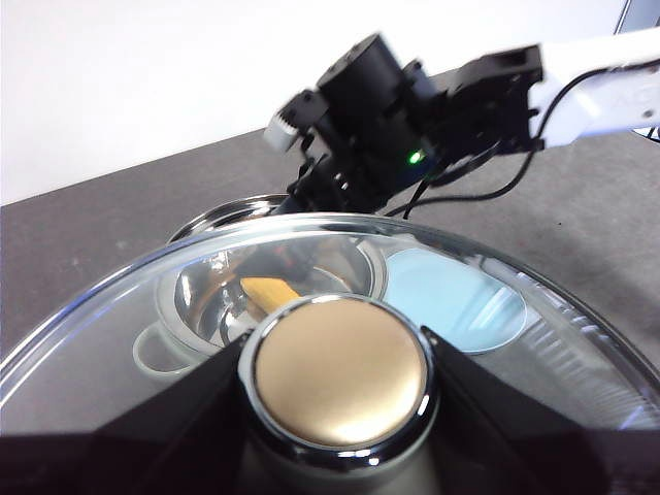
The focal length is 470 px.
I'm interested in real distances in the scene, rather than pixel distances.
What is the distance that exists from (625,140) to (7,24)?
1.06m

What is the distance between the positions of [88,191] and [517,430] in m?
0.86

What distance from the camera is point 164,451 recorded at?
2.89 inches

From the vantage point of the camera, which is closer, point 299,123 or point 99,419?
point 99,419

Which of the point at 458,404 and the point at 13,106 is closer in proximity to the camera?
the point at 458,404

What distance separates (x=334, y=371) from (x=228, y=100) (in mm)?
872

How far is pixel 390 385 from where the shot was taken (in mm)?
93

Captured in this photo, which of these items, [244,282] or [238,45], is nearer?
[244,282]

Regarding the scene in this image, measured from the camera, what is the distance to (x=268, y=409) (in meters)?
0.09

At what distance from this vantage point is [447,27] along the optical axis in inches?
42.74

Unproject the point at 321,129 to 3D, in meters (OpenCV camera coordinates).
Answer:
(-0.012, -0.089, 0.350)

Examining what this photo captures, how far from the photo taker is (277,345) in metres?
0.10

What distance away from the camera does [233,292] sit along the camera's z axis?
0.20 m

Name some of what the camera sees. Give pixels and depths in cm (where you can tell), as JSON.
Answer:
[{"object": "corn", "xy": [269, 294], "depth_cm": 19.5}, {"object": "glass lid", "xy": [135, 330]}, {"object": "plate", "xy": [454, 299]}]

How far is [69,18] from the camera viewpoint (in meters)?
0.67

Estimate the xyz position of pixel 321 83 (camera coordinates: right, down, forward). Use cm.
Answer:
(-1.2, -12.2, 34.6)

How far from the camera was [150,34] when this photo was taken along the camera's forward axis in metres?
0.74

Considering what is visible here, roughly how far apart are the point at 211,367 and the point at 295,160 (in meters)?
0.79
